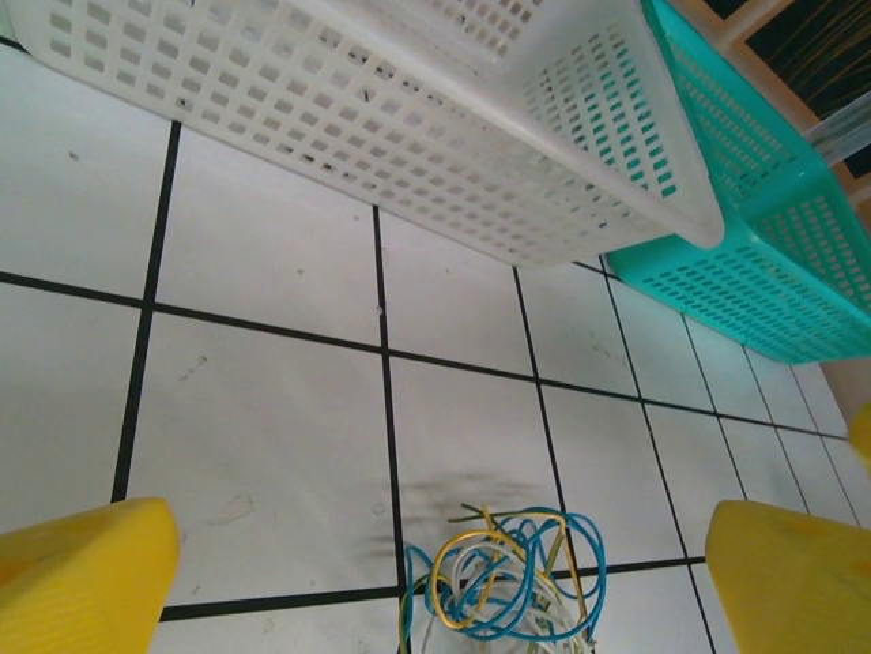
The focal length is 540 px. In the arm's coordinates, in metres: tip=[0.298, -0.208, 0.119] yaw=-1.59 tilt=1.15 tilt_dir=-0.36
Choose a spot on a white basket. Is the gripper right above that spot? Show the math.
White basket: pixel (497, 123)
Spot straight below the gripper: (226, 592)
Gap right in the image ≈ 0.027 m
Gap up in the image ≈ 0.139 m
Image right, in the arm's axes = (cos(yaw), sin(yaw)) = (cos(-1.59), sin(-1.59)) = (-0.019, -1.000)
Image up, in the arm's axes = (-sin(yaw), cos(yaw)) = (1.000, -0.019)
Move = gap right · image right + gap up · image up = 0.027 · (-0.019, -1.000) + 0.139 · (1.000, -0.019) = (0.138, -0.030) m
Goal = tip + move = (0.298, -0.208) + (0.138, -0.030) = (0.436, -0.238) m
Distance to move = √(0.138² + (-0.030)²) = 0.141 m
Lined up (within 0.02 m)? 0.141 ≥ 0.02, so no
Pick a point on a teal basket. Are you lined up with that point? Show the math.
Teal basket: pixel (784, 286)
Spot straight below the gripper: (226, 592)
Gap right in the image ≈ 0.321 m
Gap up in the image ≈ 0.212 m
Image right, in the arm's axes = (cos(yaw), sin(yaw)) = (cos(-1.59), sin(-1.59)) = (-0.019, -1.000)
Image up, in the arm's axes = (-sin(yaw), cos(yaw)) = (1.000, -0.019)
Move = gap right · image right + gap up · image up = 0.321 · (-0.019, -1.000) + 0.212 · (1.000, -0.019) = (0.206, -0.325) m
Goal = tip + move = (0.298, -0.208) + (0.206, -0.325) = (0.504, -0.533) m
Distance to move = √(0.206² + (-0.325)²) = 0.385 m
Lined up (within 0.02 m)? 0.385 ≥ 0.02, so no
